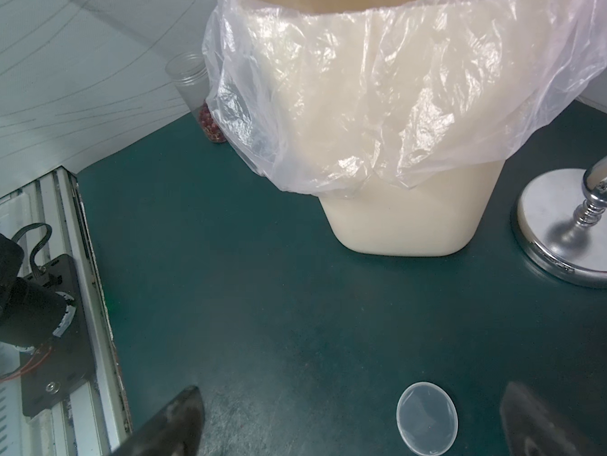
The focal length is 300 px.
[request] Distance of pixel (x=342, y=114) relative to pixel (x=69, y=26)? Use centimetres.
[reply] Estimated: 56.0 centimetres.
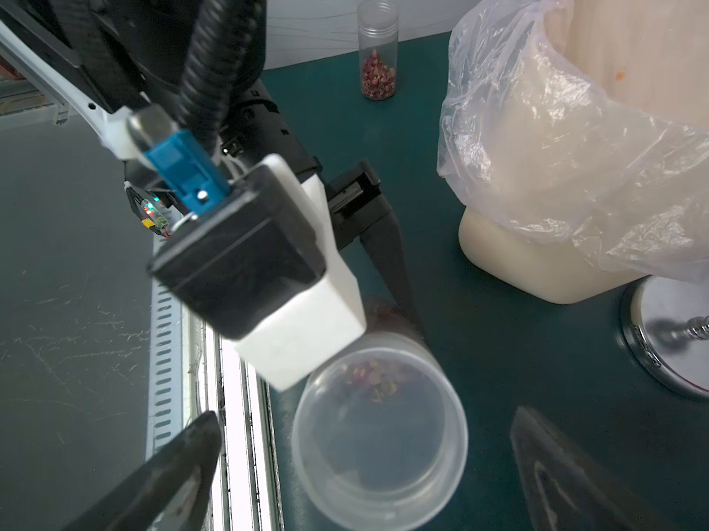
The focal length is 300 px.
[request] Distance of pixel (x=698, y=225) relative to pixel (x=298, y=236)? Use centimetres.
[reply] Estimated: 23.6 centimetres.
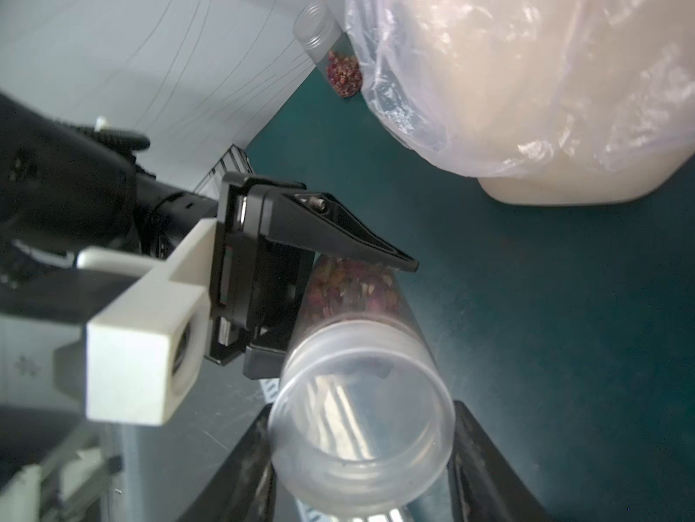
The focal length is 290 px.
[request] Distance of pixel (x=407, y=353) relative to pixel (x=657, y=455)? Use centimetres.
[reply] Estimated: 32.2 centimetres.
